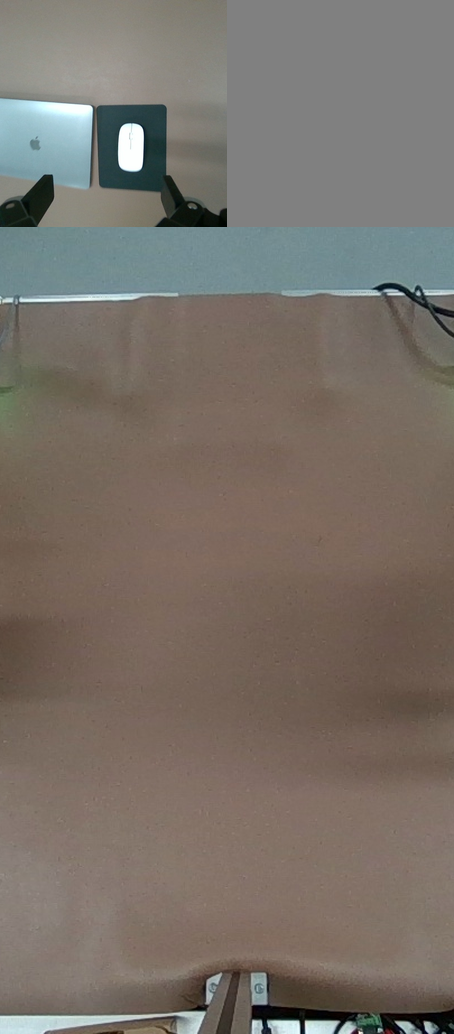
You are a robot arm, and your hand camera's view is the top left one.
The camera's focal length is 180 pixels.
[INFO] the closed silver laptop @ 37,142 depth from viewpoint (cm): 47
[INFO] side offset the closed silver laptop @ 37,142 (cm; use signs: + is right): -20
